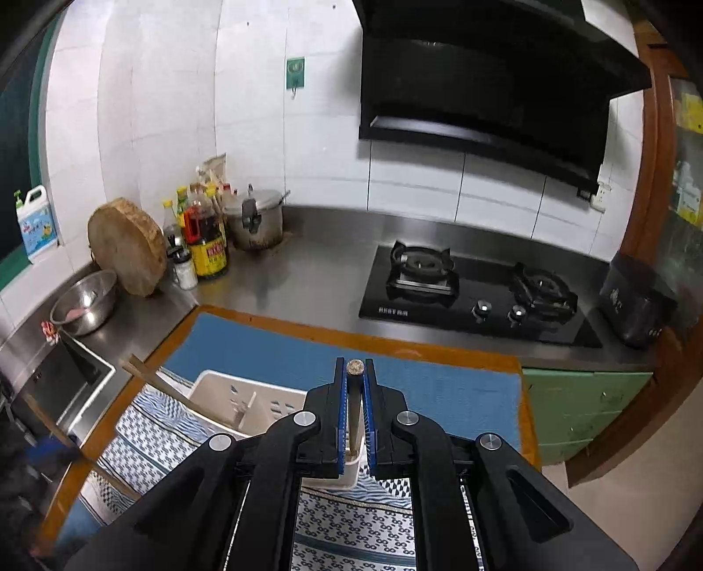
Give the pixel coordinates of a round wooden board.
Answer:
(128, 246)

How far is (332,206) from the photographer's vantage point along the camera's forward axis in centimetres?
98.1

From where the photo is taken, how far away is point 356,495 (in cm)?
28.7

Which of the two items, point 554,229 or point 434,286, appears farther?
point 554,229

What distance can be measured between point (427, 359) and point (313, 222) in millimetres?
710

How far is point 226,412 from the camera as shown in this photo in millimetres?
305

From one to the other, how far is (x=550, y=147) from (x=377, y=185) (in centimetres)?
64.7

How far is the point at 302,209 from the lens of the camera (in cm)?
99.3

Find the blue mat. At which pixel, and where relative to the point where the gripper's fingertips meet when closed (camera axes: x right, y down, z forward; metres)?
(308, 352), offset (-0.079, 0.062, 0.363)

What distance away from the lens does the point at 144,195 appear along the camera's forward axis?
63.4 cm

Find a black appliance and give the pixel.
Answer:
(637, 299)

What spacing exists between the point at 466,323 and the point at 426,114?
637 millimetres

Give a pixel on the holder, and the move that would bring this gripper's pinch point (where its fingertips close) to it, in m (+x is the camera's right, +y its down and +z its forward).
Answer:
(229, 400), offset (-0.152, 0.090, 0.168)

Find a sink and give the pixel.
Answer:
(62, 382)

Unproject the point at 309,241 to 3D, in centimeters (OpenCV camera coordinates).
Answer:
(-15.5, -21.7, 99.7)

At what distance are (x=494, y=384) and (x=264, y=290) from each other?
0.60 m

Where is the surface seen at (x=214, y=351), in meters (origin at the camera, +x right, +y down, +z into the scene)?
(-0.271, 0.105, 0.484)

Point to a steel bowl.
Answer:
[84,303]

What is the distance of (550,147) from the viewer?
602 mm

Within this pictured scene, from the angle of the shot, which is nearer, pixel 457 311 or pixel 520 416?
pixel 520 416

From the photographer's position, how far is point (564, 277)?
2.820 ft

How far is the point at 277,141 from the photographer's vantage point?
87.1 cm

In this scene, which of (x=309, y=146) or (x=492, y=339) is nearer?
(x=492, y=339)
